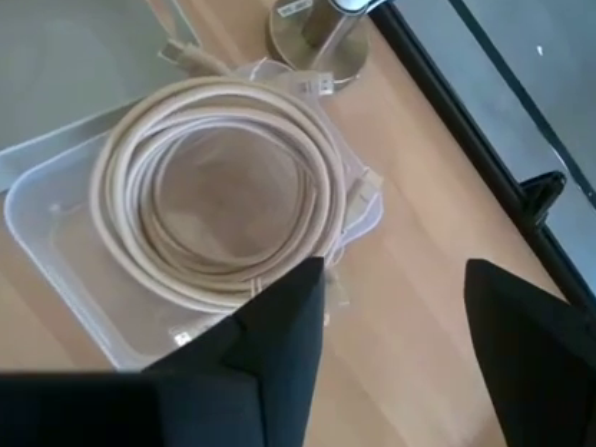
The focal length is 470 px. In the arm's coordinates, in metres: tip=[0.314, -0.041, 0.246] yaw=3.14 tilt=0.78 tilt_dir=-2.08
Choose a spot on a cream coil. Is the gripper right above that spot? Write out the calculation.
Cream coil: at (218, 178)
Where the gripper would land: (212, 320)
Error right in the image ≈ -0.006 m
Error up in the image ≈ 0.109 m
Image right, in the arm's axes = (cos(yaw), sin(yaw)) = (cos(3.14), sin(3.14)) = (-1.000, 0.002)
Image up, in the arm's axes = (-sin(yaw), cos(yaw)) = (-0.002, -1.000)
Move = error right × image right + error up × image up = -0.006 × (-1.000, 0.002) + 0.109 × (-0.002, -1.000) = (0.006, -0.109) m
Goal = tip + move = (0.314, -0.041) + (0.006, -0.109) = (0.320, -0.150) m
Distance to move = √(0.006² + (-0.109)²) = 0.109 m
Lined up (within 0.02 m)? 0.109 ≥ 0.02, so no
